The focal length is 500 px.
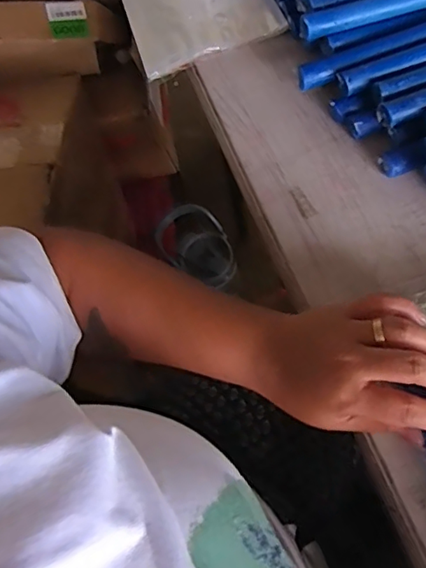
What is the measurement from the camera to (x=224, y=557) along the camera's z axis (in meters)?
0.251

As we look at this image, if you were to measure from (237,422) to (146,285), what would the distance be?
182 mm

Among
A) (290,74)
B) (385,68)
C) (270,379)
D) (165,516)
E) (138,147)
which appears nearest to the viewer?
(165,516)

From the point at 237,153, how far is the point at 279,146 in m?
0.040

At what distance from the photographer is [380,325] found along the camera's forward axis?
31.9cm

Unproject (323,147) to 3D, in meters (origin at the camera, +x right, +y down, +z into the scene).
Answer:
(0.101, -0.125, 0.431)

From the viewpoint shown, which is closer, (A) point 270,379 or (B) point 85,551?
(B) point 85,551

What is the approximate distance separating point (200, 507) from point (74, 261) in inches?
7.72

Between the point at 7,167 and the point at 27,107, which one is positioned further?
the point at 27,107

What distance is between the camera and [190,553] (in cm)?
24.3

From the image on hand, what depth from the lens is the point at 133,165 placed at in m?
0.923

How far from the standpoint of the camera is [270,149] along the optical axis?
1.435ft

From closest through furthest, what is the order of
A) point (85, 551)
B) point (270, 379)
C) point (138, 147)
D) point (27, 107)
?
point (85, 551) < point (270, 379) < point (27, 107) < point (138, 147)

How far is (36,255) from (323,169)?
236mm

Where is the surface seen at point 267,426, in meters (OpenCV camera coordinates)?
(0.055, 0.128, 0.492)

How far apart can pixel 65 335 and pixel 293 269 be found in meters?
0.174

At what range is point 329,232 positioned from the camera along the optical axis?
1.316 ft

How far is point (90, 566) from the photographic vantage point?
0.222 m

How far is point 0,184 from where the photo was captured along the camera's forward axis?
0.617 metres

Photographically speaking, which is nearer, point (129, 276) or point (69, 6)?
point (129, 276)

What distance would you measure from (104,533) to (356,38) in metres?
0.413

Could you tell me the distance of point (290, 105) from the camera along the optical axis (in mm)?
450

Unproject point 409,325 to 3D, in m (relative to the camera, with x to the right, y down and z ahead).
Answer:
(0.127, 0.026, 0.314)
